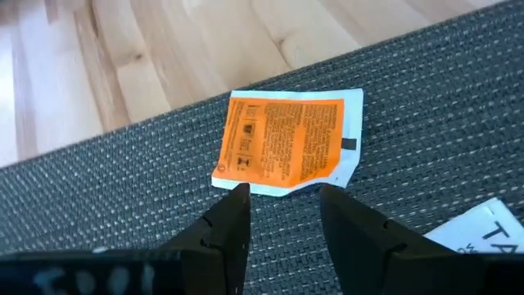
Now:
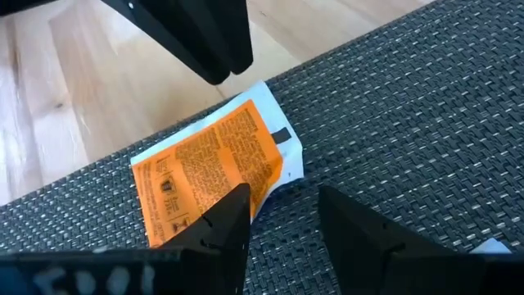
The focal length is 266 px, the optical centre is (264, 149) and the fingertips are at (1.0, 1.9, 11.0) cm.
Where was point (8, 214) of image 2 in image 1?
[103, 143]
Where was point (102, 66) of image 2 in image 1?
[177, 26]
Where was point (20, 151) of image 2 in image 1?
[105, 94]
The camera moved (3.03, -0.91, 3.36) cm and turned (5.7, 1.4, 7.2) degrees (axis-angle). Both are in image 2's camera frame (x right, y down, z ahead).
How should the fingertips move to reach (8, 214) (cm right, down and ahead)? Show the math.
In image 1: (103, 143)
Lens distortion: small
Corrected for the turn = (103, 143) rotated by (-5.7, -1.4, -7.2) degrees = (95, 191)
Disparity in x = 95 - 8 = 87 px
Pixels from centre = 95 - 264 = -169 px
Depth = (focal length · move right - pixels from centre · move ahead) / disparity = (266 · 3.03 - (-169) · 3.36) / 87 = (805.98 - (-567.84)) / 87 = 1373.82 / 87 = 15.8 cm
Right of the camera ≈ -15.4 cm
Down from the camera ≈ 3.8 cm
Offset = (right, down, depth) - fingertips = (-15.4, 3.8, 15.8) - (1.0, 1.9, 11.0) = (-16.4, 1.9, 4.8) cm
Between the fingers? no
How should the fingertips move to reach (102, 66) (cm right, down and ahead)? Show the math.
In image 1: (177, 26)
Lens distortion: small
Corrected for the turn = (177, 26) rotated by (-5.7, -1.4, -7.2) degrees = (160, 68)
Disparity in x = 160 - 102 = 58 px
Pixels from centre = 160 - 264 = -104 px
Depth = (focal length · move right - pixels from centre · move ahead) / disparity = (266 · 3.03 - (-104) · 3.36) / 58 = (805.98 - (-349.44)) / 58 = 1155.42 / 58 = 19.9 cm
Right of the camera = (x - centre x) · depth / focal length = (102 - 264) · 19.9 / 266 = -12.1 cm
Down from the camera = (y - centre y) · depth / focal length = (66 - 149) · 19.9 / 266 = -6.2 cm
Offset = (right, down, depth) - fingertips = (-12.1, -6.2, 19.9) - (1.0, 1.9, 11.0) = (-13.1, -8.1, 8.9) cm
Between the fingers? no
